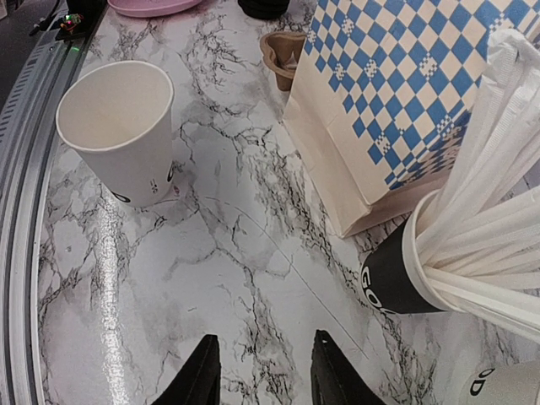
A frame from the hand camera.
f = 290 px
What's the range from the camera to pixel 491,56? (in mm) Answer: 80 mm
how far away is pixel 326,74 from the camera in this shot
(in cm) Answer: 21.8 cm
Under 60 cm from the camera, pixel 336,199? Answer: Yes
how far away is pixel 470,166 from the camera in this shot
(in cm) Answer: 11.6 cm
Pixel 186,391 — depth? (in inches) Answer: 2.4 in
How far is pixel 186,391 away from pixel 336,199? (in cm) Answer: 22.5 cm
